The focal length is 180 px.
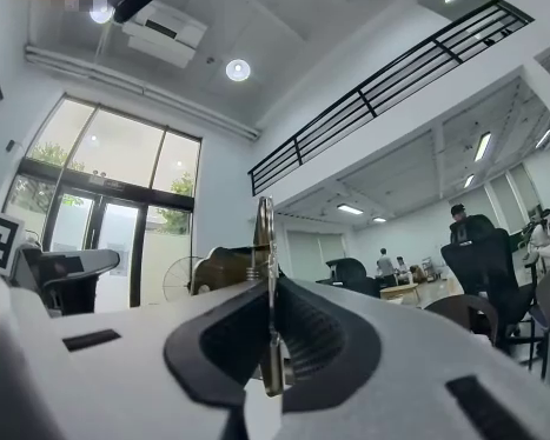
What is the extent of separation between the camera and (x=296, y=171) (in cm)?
300.1

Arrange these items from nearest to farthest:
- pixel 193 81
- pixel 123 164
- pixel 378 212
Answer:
1. pixel 123 164
2. pixel 193 81
3. pixel 378 212

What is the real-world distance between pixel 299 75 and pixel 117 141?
4.24 meters

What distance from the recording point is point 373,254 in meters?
6.53

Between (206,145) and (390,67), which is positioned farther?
(206,145)

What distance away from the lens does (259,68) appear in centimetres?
361.4

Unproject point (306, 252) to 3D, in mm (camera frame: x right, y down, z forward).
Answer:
(929, 963, 5186)

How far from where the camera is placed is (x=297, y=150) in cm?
317.4

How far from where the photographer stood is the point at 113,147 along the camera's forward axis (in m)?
2.58

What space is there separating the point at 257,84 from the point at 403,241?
286.08 inches

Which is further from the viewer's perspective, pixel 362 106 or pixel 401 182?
pixel 401 182

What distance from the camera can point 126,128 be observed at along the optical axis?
2.82 meters

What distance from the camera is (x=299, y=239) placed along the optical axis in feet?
16.91

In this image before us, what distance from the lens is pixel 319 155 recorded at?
8.644 feet

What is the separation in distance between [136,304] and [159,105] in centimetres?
408.9

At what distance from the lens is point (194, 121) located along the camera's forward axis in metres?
3.71

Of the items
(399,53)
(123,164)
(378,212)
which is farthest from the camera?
(378,212)

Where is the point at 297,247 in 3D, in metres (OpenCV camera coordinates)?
(0.625, 0.784, 4.974)

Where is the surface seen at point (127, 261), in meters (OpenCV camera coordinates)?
(-2.423, 0.779, 2.460)

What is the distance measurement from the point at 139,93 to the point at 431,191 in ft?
26.07

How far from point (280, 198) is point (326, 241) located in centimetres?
345.4

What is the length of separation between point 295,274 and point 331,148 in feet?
10.79

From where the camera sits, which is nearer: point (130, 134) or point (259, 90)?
point (130, 134)
